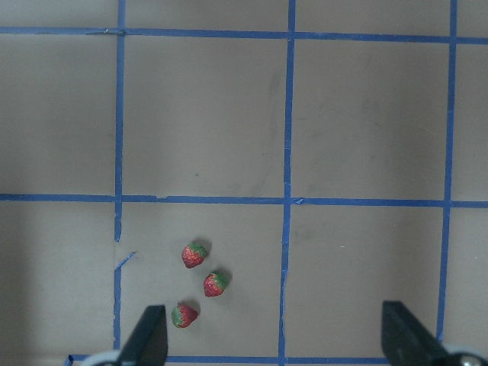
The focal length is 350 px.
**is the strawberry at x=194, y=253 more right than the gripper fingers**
No

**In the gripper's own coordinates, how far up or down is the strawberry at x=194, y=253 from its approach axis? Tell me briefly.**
Move 71 millimeters down.

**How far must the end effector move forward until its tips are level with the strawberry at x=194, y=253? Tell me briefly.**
Close to 320 millimeters.

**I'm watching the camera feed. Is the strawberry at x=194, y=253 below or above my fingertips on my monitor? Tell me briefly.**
In the photo, the strawberry at x=194, y=253 is above the fingertips.

